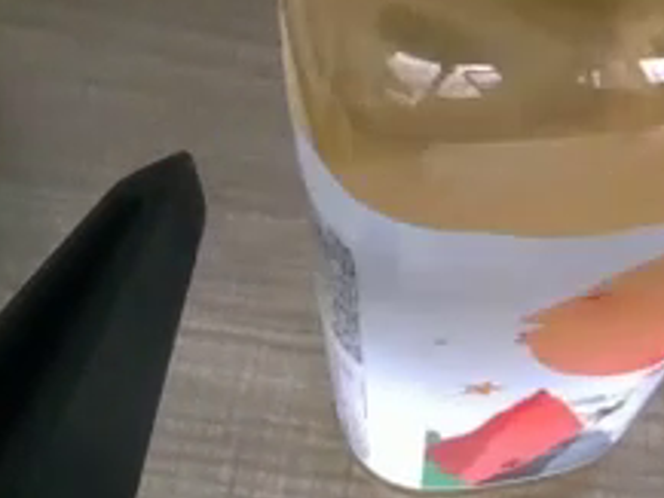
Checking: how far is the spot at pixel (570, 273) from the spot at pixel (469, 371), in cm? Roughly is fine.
Approximately 3 centimeters

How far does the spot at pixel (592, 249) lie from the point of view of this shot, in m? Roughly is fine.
Approximately 0.10 meters

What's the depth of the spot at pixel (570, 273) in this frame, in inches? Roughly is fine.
Approximately 4 inches

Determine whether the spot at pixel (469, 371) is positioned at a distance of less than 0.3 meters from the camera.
Yes

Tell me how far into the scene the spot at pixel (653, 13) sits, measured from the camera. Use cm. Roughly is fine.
Approximately 8 centimeters

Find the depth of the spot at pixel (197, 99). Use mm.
Approximately 257 millimeters

